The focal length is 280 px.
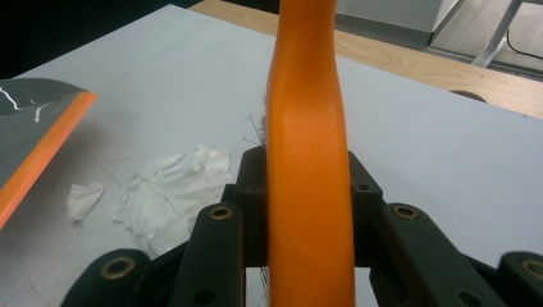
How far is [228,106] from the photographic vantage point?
32.6 cm

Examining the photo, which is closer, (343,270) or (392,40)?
(343,270)

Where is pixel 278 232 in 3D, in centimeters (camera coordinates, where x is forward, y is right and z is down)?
(7.3, 0.2, 2.1)

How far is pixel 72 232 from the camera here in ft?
0.773

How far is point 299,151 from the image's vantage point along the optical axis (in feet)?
0.257

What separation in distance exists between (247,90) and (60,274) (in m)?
0.253

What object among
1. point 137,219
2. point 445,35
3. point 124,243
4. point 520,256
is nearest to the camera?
point 520,256

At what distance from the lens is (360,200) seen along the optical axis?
7.8 cm

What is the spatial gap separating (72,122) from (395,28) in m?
1.862

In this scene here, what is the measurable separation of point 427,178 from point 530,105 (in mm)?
185

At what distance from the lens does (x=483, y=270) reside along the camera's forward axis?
0.204 ft

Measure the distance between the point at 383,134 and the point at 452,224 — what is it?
0.330 ft

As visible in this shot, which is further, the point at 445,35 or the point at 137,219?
the point at 445,35

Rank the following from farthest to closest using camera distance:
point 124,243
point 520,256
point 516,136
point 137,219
point 516,136
point 124,243
point 137,219
point 520,256

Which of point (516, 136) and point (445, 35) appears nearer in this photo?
point (516, 136)

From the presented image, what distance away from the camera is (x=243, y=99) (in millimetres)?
332

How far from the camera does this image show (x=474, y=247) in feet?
0.638

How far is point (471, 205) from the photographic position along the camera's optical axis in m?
0.215

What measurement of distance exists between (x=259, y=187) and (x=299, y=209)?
0.046ft

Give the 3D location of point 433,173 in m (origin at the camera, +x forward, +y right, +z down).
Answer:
(0.239, 0.140, 0.017)

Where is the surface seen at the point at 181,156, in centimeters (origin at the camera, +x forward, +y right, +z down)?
(28.1, -9.1, 0.4)

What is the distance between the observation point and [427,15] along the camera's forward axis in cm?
150.0

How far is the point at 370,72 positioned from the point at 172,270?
0.339 m
